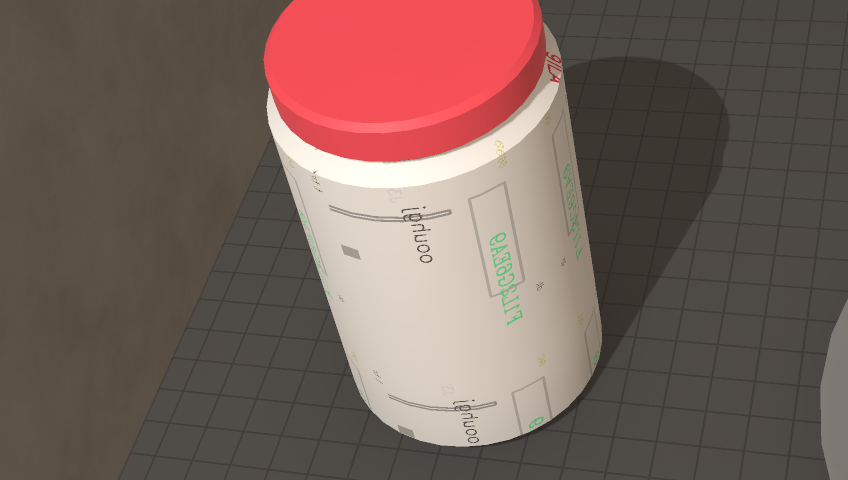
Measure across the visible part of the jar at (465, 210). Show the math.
True size ~ 8.7 cm
Edge pixels: (306, 235), (581, 193)
Apparent size = sqrt((581 - 306)**2 + (235 - 193)**2) = 278 px
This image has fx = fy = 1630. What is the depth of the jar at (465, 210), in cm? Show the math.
Distance = focal length * true size / apparent size = 1630 * 8.7 / 278 = 51.0 cm
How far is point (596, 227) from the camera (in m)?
0.61
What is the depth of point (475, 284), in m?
0.49
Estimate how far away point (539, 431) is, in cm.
55.5
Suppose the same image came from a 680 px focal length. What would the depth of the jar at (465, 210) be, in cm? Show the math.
Distance = focal length * true size / apparent size = 680 * 8.7 / 278 = 21.3 cm
